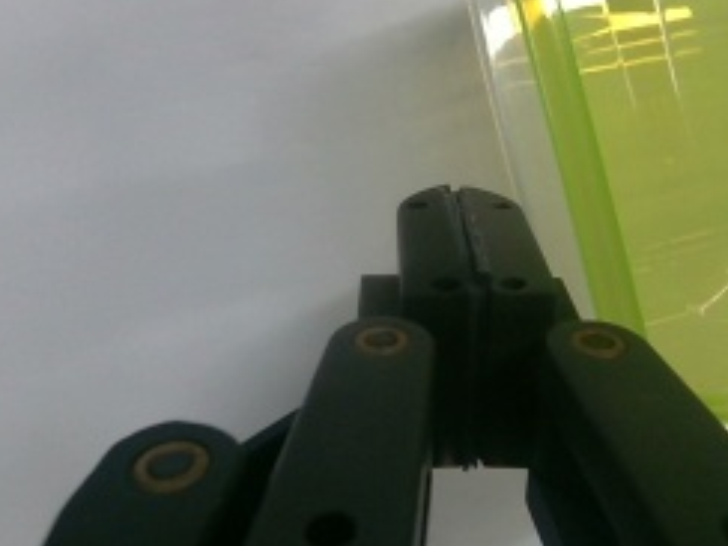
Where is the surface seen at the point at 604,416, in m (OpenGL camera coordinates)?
(0.024, -0.014, -0.064)

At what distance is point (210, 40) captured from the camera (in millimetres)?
132

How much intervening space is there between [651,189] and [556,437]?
10.4 cm

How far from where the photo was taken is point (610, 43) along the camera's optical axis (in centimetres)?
15.4

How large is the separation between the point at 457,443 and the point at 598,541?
26 mm

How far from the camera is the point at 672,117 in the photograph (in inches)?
6.22

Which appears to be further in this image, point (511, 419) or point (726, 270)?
point (726, 270)

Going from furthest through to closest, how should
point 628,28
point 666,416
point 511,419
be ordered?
1. point 628,28
2. point 511,419
3. point 666,416

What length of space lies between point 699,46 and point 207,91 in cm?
12.3

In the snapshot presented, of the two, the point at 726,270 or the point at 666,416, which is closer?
the point at 666,416

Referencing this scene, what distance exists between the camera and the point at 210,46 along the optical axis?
13.2 cm

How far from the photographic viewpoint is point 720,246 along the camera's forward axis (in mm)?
161

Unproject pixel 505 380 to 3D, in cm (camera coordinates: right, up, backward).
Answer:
(1.9, -1.4, -8.5)

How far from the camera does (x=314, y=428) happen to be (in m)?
0.064

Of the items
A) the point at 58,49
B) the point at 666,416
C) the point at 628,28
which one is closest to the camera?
the point at 666,416

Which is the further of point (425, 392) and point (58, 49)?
point (58, 49)

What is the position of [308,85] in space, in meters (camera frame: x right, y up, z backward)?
(-0.011, 0.039, -0.136)

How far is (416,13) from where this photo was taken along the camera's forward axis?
139 millimetres

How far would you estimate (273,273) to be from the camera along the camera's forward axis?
0.448 ft

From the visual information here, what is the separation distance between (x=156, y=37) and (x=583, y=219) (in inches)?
3.70

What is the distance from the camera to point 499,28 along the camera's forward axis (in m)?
0.138

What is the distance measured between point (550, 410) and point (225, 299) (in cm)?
7.9

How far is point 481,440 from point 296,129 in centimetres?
7.7
